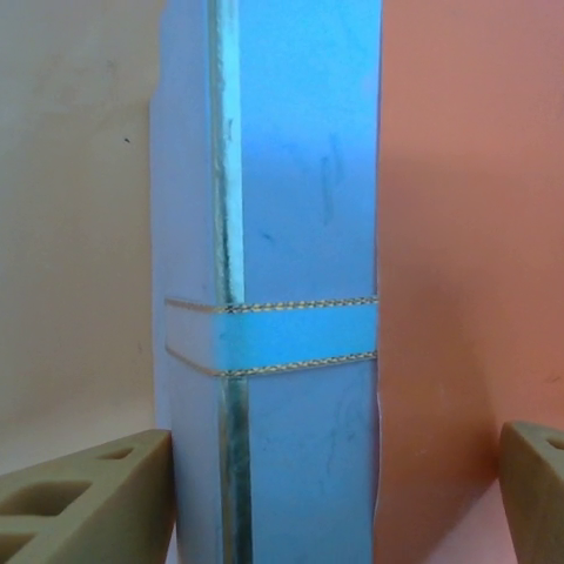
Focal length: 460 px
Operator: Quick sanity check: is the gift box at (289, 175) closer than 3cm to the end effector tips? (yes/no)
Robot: No
